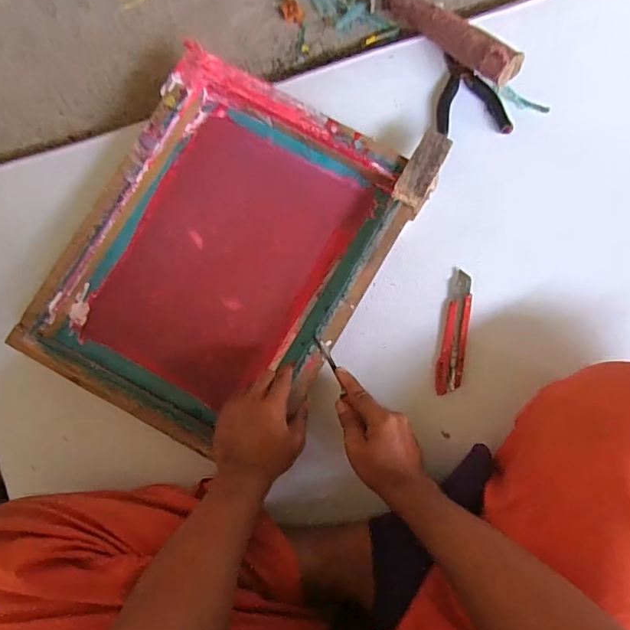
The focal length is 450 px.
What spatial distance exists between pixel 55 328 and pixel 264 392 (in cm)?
28.2

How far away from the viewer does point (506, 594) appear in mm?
366

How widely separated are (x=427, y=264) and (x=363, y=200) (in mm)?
120

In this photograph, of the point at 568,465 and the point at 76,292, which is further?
the point at 76,292

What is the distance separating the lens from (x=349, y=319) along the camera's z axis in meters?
0.59

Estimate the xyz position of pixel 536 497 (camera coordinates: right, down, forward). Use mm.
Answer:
(218, 183, 447)

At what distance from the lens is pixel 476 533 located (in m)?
0.41

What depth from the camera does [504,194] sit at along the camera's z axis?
2.139 feet

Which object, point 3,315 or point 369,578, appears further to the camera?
point 3,315

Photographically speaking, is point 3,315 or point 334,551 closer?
point 334,551

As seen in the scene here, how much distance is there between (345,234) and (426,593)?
1.415ft

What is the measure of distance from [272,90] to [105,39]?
0.27 m

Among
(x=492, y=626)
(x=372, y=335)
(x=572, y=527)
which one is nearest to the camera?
(x=492, y=626)

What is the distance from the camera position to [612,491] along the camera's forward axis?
0.41m

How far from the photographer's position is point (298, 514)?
51.2cm

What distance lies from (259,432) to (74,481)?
10.43 inches

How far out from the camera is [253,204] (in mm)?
624

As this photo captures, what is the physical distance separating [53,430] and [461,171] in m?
0.62

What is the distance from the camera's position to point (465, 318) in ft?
1.97

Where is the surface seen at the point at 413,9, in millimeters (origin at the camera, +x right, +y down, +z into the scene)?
(129, -402, 659)

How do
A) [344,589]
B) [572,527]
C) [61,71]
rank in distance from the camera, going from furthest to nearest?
[61,71], [344,589], [572,527]

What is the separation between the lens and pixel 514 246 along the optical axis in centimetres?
65.0

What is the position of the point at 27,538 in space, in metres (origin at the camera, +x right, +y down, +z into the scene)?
(-0.257, 0.200, 0.374)
